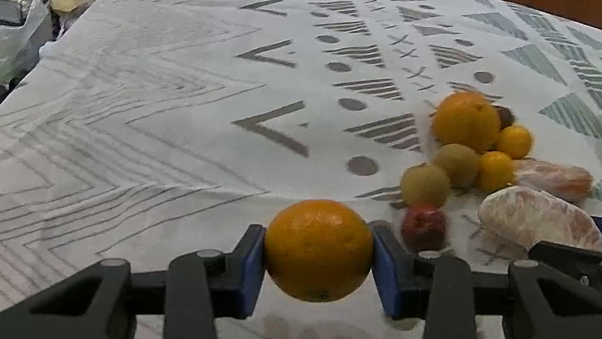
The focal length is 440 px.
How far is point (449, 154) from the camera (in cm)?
24.6
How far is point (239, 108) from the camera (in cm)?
26.6
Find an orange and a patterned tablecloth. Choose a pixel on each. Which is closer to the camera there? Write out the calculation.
Orange: pixel (319, 249), depth ≈ 12.9 cm
Patterned tablecloth: pixel (150, 115), depth ≈ 24.8 cm
Compare the depths: 12.9 < 24.8
Closer: orange
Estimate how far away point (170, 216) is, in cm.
20.0
